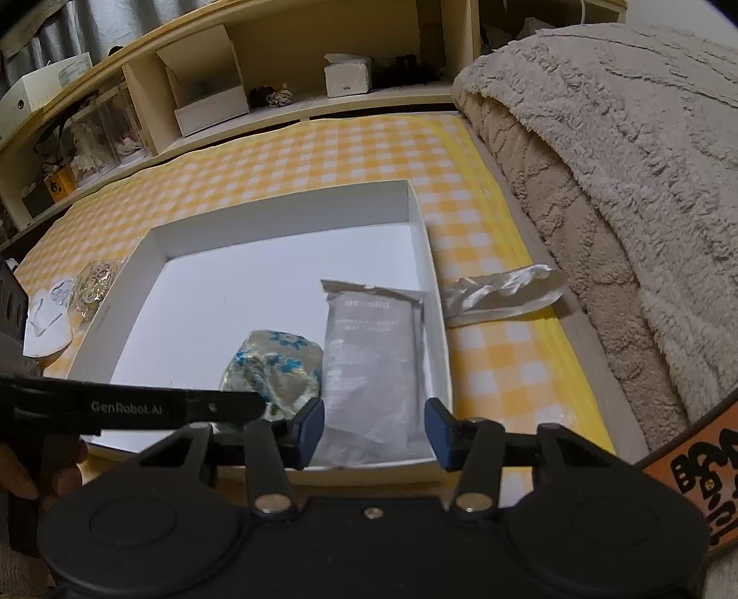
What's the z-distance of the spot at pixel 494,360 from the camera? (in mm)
Depth: 239 mm.

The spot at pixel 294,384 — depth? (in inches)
7.8 in.

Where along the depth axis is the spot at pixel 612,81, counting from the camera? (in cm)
Roughly 19.5 cm.

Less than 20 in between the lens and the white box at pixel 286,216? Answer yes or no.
yes

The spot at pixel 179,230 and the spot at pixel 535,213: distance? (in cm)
Around 40.3 cm.

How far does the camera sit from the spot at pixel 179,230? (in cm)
Roughly 34.8 cm from the viewpoint.

